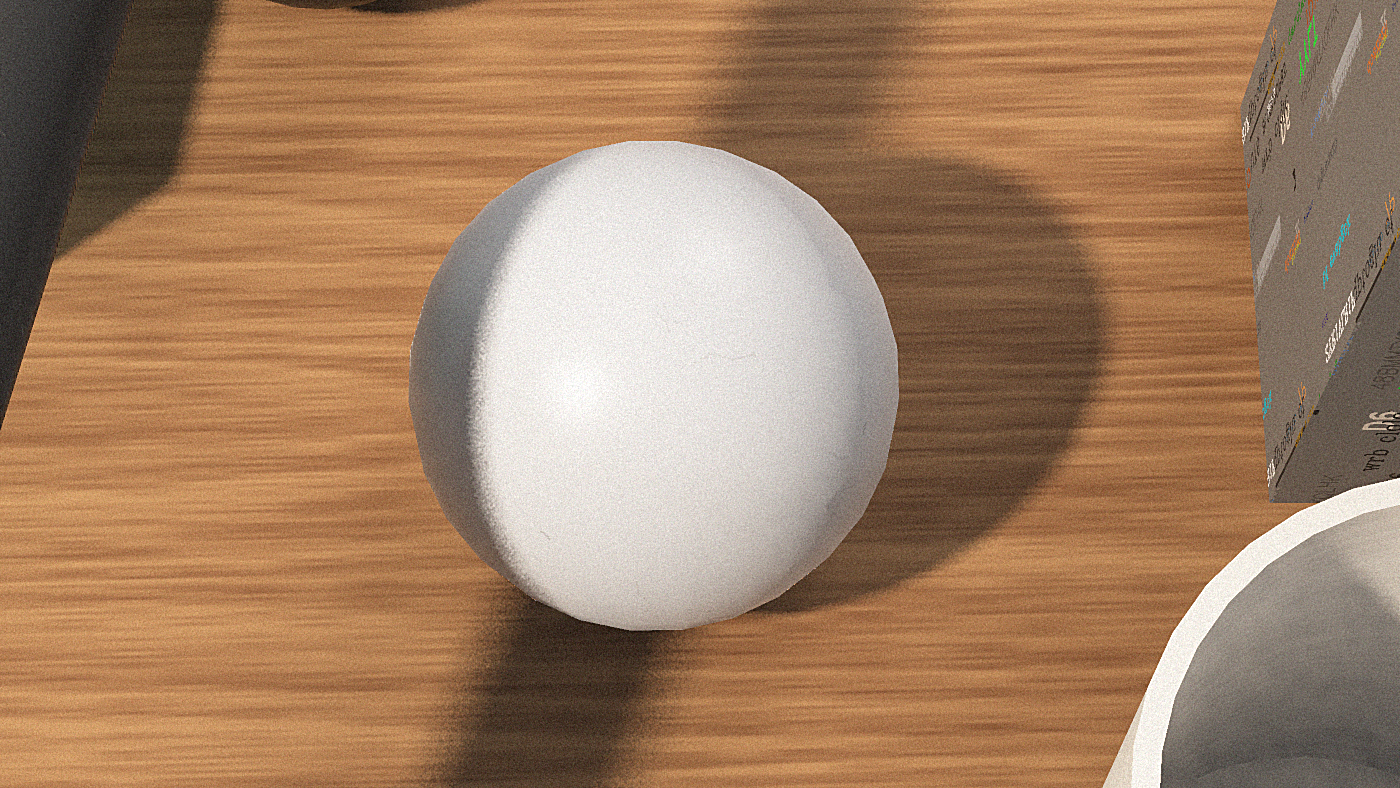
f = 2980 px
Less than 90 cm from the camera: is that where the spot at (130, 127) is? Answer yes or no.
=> Yes
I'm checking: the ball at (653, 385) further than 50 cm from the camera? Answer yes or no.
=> No
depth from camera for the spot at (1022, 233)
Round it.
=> 45 cm
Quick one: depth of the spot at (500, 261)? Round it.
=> 38 cm
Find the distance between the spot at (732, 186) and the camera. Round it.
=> 39 cm
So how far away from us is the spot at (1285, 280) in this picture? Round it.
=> 42 cm
